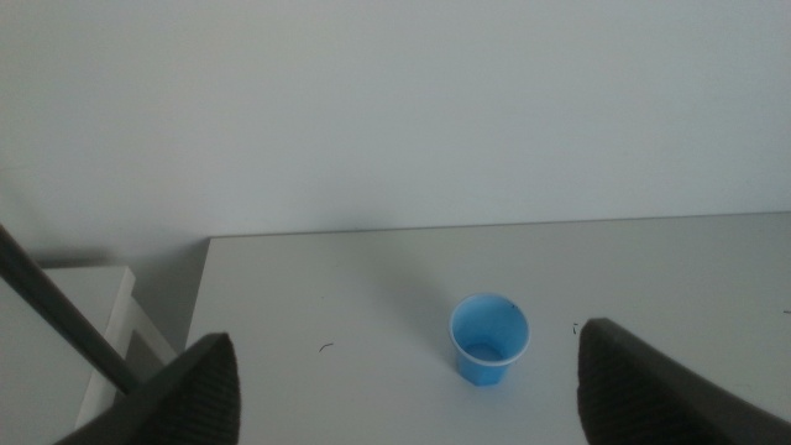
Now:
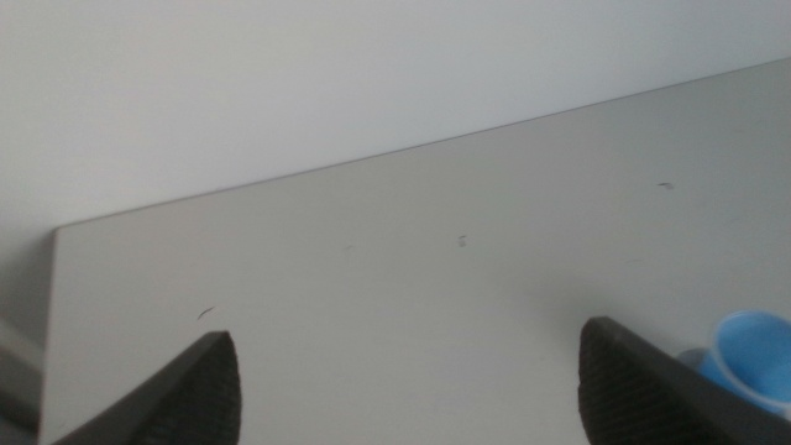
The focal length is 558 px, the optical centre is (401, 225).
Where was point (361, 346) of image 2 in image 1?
[463, 414]
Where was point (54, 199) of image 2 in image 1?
[215, 214]
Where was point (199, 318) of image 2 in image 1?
[322, 350]
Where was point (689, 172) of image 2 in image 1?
out of view
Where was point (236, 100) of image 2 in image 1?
[392, 163]
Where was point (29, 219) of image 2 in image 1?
[189, 226]
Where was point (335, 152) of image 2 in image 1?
[463, 217]
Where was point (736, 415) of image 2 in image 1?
on the gripper
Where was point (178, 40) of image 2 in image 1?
[360, 110]
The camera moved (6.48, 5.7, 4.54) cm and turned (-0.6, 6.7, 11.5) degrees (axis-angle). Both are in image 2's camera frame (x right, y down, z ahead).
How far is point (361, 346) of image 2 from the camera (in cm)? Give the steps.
Same point in image 1: (463, 414)
Lens distortion: small
With the camera's turn undone = (463, 414) rotated by (0.6, -6.7, -11.5) degrees = (433, 396)
Disparity in x = 433 - 361 = 72 px
Pixels from centre = 433 - 401 = 32 px
Depth = (focal length * move right - pixels from centre * move ahead) / disparity = (558 * 6.48 - 32 * 4.54) / 72 = (3615.84 - 145.28) / 72 = 3470.56 / 72 = 48.2 cm
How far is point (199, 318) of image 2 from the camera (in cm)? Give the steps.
Same point in image 1: (322, 350)
Lens distortion: small
With the camera's turn undone = (322, 350) rotated by (0.6, -6.7, -11.5) degrees = (281, 367)
Disparity in x = 281 - 199 = 82 px
Pixels from centre = 281 - 401 = -120 px
Depth = (focal length * move right - pixels from centre * move ahead) / disparity = (558 * 6.48 - (-120) * 4.54) / 82 = (3615.84 - (-544.8)) / 82 = 4160.64 / 82 = 50.7 cm
